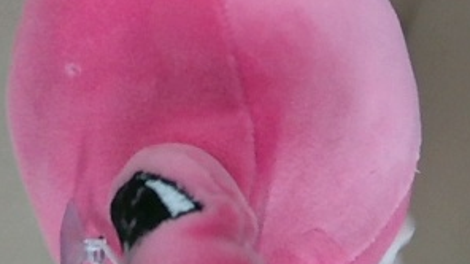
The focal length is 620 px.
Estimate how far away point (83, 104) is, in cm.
18.2
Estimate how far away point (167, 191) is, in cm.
14.9
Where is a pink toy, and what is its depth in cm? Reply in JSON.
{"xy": [215, 96], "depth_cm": 17.8}
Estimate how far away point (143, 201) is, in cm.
14.7
